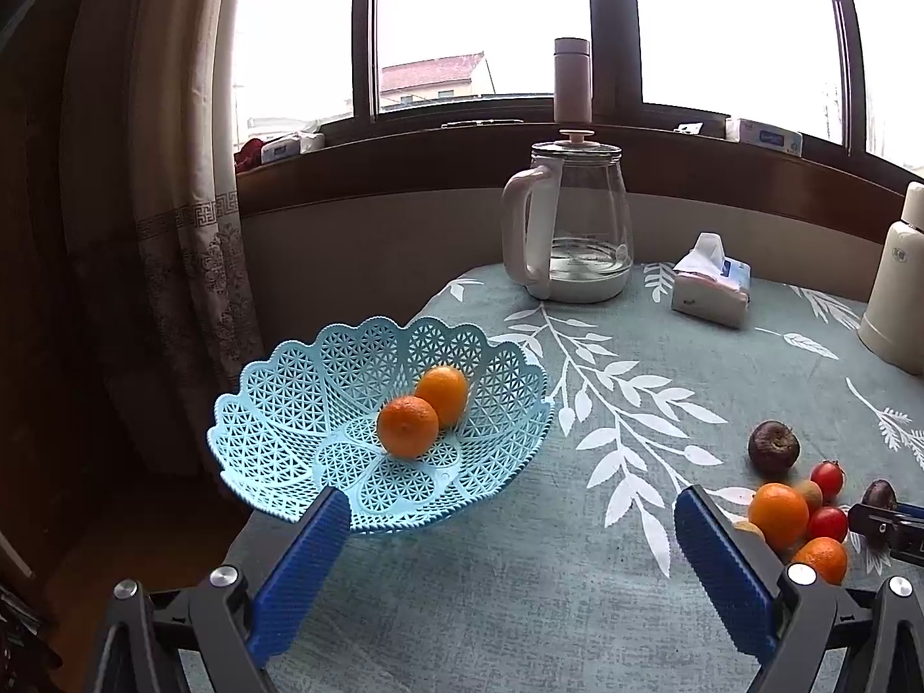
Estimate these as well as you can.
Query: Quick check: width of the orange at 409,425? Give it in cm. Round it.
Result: 4cm
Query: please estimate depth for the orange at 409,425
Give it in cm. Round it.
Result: 24cm
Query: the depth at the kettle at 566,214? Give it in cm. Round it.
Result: 45cm
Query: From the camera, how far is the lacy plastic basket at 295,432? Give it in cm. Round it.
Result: 26cm
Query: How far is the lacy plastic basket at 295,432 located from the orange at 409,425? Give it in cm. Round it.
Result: 10cm
